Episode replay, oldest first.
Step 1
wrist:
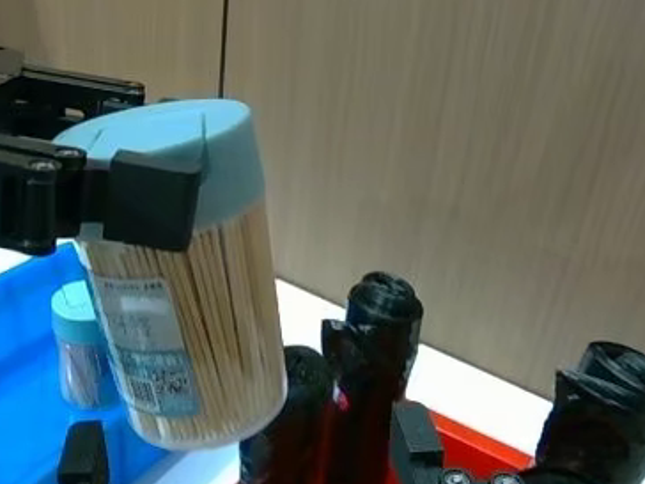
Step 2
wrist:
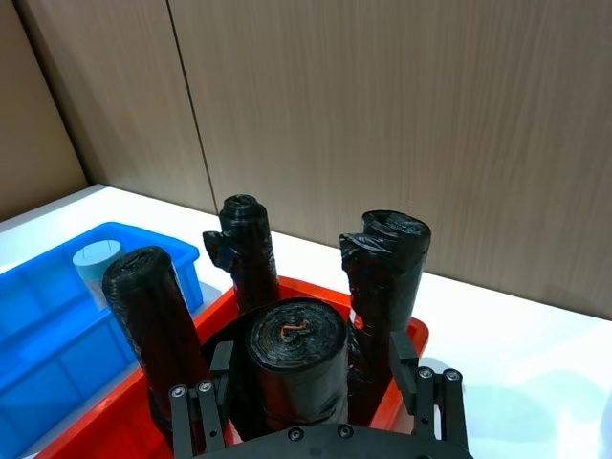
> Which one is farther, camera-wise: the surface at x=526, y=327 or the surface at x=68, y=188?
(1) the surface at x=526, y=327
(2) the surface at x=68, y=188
2
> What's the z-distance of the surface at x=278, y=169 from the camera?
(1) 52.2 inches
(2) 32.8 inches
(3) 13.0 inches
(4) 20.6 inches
4
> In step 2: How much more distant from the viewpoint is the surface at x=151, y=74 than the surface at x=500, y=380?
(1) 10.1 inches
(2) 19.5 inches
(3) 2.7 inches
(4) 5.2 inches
1
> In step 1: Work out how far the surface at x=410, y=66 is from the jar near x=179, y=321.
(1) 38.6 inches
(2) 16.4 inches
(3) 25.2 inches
2
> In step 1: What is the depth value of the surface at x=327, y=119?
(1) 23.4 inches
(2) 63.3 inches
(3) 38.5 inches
1
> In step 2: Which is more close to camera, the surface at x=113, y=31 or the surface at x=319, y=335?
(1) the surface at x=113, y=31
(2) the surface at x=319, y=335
2
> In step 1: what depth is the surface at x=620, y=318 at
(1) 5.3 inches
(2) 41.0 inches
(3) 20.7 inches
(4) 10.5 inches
3
